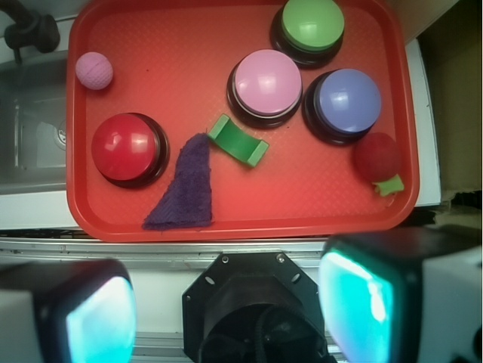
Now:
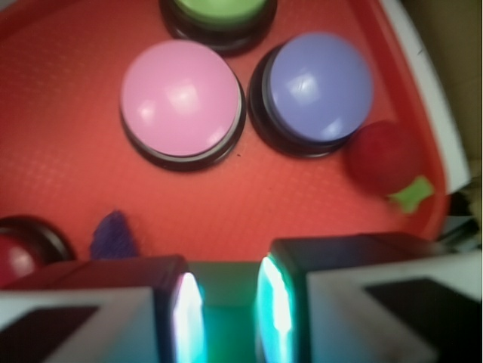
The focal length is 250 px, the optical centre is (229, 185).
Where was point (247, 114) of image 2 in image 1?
[301, 105]
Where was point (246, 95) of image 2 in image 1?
[303, 94]
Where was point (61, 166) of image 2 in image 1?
[182, 98]
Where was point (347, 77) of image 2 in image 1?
[367, 99]
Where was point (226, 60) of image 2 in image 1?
[299, 70]
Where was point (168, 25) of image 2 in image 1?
[272, 39]
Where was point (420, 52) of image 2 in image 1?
[428, 106]
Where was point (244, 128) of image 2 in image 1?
[296, 112]
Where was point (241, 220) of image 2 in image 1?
[276, 166]
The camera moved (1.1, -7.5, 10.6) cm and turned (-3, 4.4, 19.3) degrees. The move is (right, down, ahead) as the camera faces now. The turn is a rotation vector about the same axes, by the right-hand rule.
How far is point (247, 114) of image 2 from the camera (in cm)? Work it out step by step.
Same point in image 1: (301, 105)
Lens distortion: small
Corrected for the turn = (301, 105) rotated by (3, -4.4, -19.3) degrees = (250, 75)
Shift in y = 75 - 114 = -39 px
Pixels from centre = 75 - 185 = -110 px
Depth = (focal length * move down - pixels from centre * move ahead) / shift = (250 * (-7.5) - (-110) * 10.6) / (-39) = (-1875 - (-1166)) / (-39) = -709 / (-39) = 18.2 cm
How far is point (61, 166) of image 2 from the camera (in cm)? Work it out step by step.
Same point in image 1: (182, 98)
Lens distortion: too large to triangulate
Depth ≈ 17.4 cm
